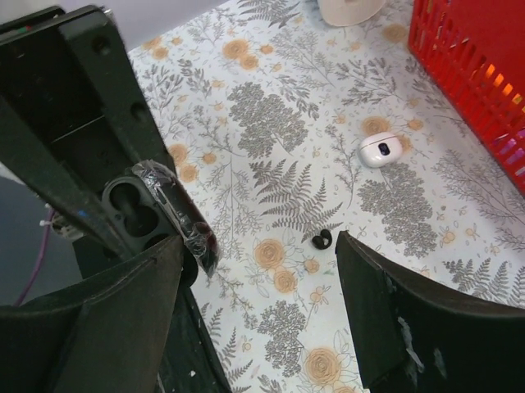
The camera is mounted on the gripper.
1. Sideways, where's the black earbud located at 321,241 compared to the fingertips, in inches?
3.0 to the right
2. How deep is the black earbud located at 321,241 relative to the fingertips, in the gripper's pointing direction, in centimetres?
14.3
